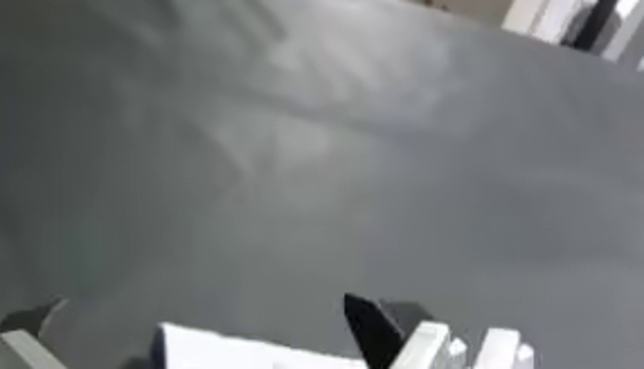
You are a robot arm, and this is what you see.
<question>how far is it the spot at pixel <561, 50> to the spot at pixel <1, 160>
A: 8.4 inches B: 17.7 inches</question>
<answer>B</answer>
<question>For the log: distance between the spot at pixel <21, 367> and the spot at pixel <10, 273>?
A: 6.0 inches B: 3.5 inches C: 10.3 inches</question>
<answer>B</answer>
<question>Depth of the spot at pixel <10, 273> from the viewer?
A: 9.8 inches B: 16.7 inches</question>
<answer>A</answer>
<question>Camera distance of the spot at pixel <561, 50>?
A: 12.0 inches B: 23.6 inches</question>
<answer>B</answer>
<question>In the actual world, the spot at pixel <120, 185> is how far from the spot at pixel <550, 286>?
A: 17.2 inches B: 7.8 inches C: 83.1 inches D: 37.8 inches</question>
<answer>B</answer>
